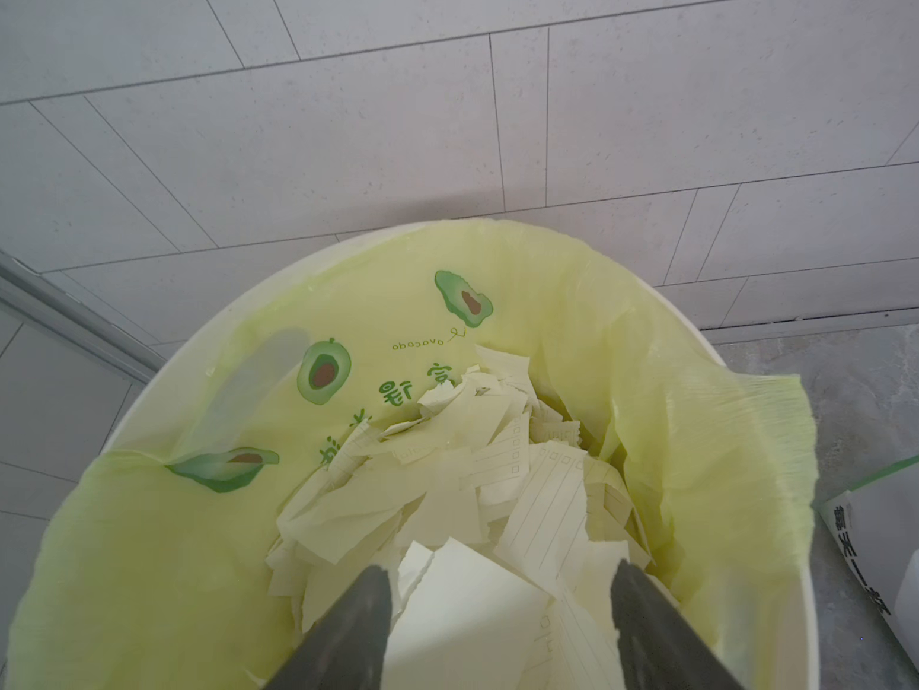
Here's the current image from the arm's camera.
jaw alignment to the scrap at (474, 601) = Left: 14 mm; down: 92 mm
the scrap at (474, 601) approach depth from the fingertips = 53 mm
